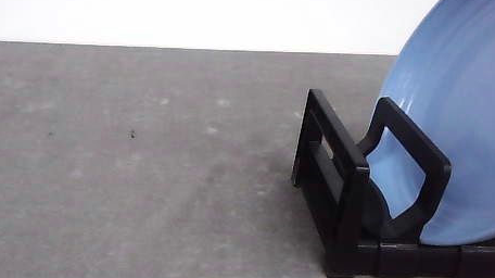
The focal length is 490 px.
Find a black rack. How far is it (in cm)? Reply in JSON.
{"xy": [367, 242], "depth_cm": 30.8}
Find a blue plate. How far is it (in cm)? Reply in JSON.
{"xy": [454, 74], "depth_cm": 36.7}
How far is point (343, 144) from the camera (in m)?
0.295
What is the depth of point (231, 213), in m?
0.366
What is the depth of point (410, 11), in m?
0.690
